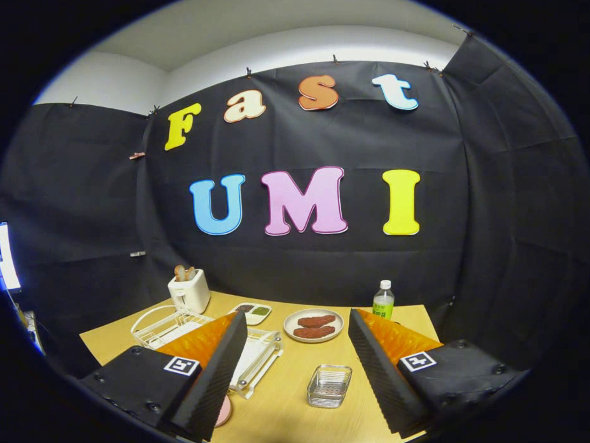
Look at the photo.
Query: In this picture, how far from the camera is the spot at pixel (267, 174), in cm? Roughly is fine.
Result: 90 cm
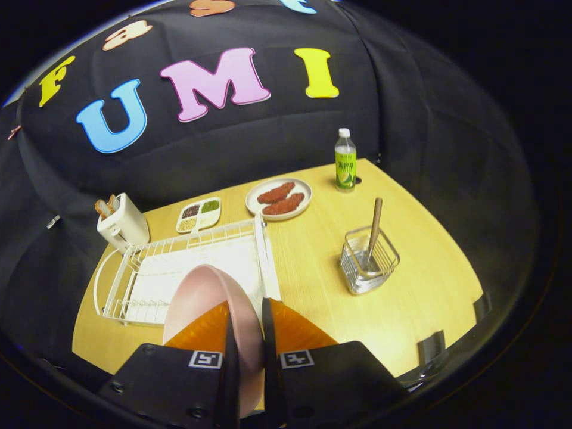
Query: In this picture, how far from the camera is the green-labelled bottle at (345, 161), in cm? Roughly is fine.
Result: 51 cm
